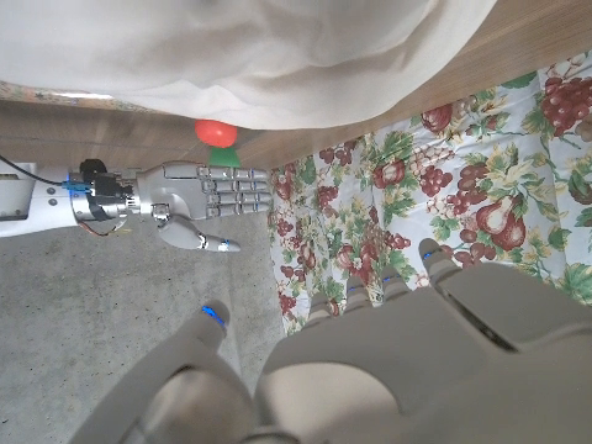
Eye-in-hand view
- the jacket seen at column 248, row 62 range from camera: 14.5 centimetres.
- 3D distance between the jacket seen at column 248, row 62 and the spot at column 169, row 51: 3.9 centimetres.
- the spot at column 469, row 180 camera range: 51.8 centimetres.
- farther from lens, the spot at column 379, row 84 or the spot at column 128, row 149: The spot at column 128, row 149.
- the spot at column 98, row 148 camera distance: 55.3 centimetres.
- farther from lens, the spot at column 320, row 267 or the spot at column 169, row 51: The spot at column 320, row 267.
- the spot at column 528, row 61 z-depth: 38.0 centimetres.
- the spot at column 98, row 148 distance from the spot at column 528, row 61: 73.5 centimetres.
